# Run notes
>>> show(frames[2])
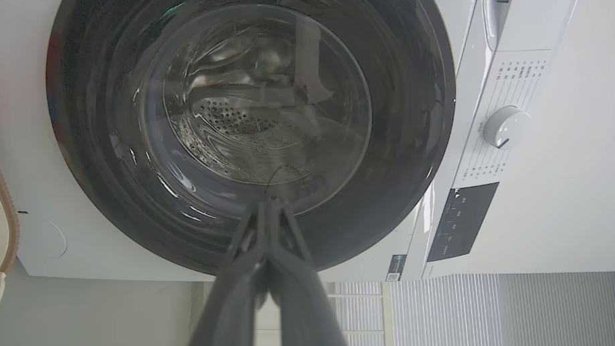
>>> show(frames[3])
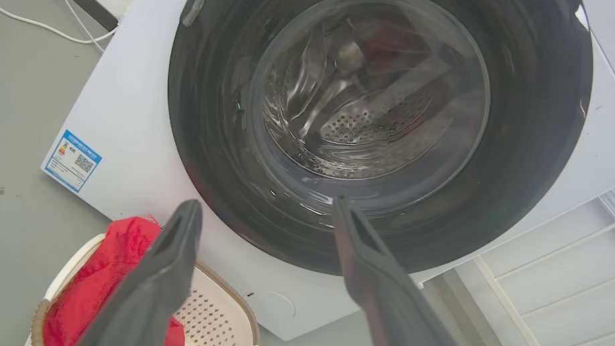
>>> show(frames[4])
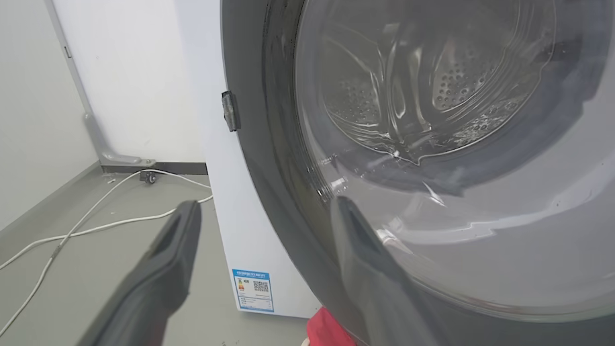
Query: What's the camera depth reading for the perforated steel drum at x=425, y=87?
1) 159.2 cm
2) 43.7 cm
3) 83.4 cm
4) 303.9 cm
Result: 2
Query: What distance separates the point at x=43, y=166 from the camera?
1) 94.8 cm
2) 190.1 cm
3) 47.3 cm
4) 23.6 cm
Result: 1
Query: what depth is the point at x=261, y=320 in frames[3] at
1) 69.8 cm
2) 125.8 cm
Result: 1
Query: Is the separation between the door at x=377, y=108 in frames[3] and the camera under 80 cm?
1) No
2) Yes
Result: 2
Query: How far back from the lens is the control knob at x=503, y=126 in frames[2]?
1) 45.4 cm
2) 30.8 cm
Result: 1
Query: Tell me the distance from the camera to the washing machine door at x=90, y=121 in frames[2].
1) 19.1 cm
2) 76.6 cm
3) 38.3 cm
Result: 3
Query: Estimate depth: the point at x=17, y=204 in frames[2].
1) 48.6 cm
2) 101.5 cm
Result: 1
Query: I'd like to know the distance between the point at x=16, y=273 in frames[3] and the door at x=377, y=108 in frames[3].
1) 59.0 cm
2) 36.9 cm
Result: 1
